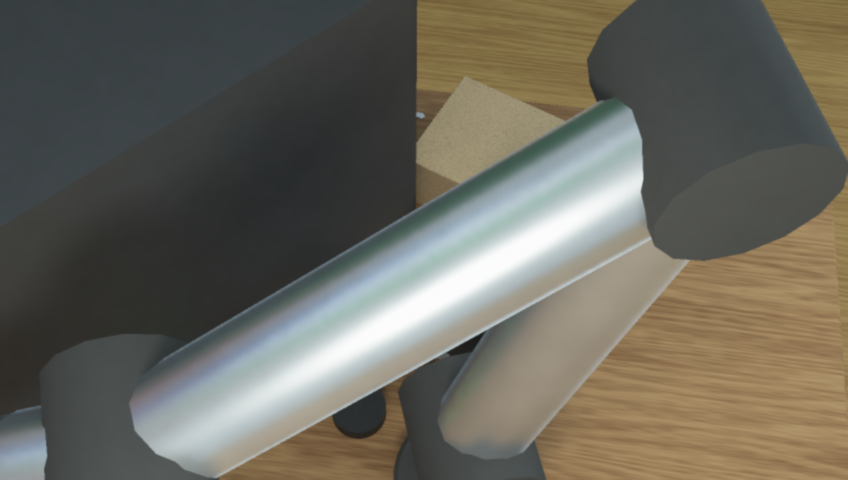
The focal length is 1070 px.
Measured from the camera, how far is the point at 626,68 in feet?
1.739

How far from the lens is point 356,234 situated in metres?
1.038

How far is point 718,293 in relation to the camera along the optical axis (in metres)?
1.072

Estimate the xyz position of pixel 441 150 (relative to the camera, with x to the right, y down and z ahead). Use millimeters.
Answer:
(18, -90, 1072)

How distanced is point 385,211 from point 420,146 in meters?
0.080

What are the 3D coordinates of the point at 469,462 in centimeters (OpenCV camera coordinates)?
(3.4, 16.7, 80.0)

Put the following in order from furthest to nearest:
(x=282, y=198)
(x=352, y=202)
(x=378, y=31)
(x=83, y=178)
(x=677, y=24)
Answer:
(x=352, y=202) > (x=282, y=198) > (x=378, y=31) > (x=83, y=178) > (x=677, y=24)

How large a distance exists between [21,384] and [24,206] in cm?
19.2

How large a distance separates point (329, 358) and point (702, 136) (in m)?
0.221

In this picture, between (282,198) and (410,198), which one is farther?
(410,198)

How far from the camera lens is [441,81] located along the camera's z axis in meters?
2.106

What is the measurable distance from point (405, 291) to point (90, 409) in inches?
7.67

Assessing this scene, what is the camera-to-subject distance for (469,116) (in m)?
1.095

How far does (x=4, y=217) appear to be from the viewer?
69.2 cm

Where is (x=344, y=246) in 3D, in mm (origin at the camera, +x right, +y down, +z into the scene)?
(-77, 6, 1038)

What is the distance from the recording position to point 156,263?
2.747ft

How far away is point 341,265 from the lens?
0.573 meters

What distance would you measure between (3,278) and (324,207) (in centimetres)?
31.0

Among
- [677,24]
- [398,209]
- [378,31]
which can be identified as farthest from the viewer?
[398,209]

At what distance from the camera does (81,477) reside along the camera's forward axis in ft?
1.901

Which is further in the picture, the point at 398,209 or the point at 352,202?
the point at 398,209

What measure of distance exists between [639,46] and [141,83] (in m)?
0.379

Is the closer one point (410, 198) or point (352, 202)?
point (352, 202)
